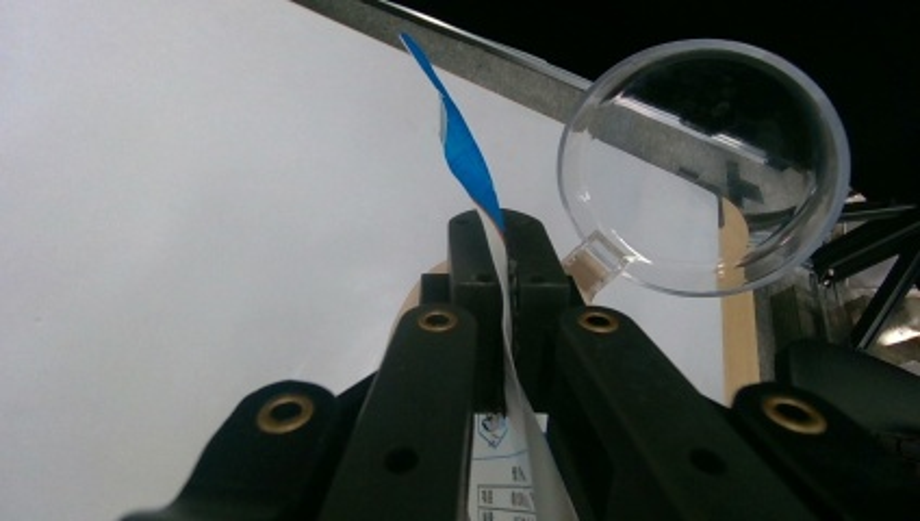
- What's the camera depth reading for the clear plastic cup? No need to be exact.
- Roughly 7 inches.
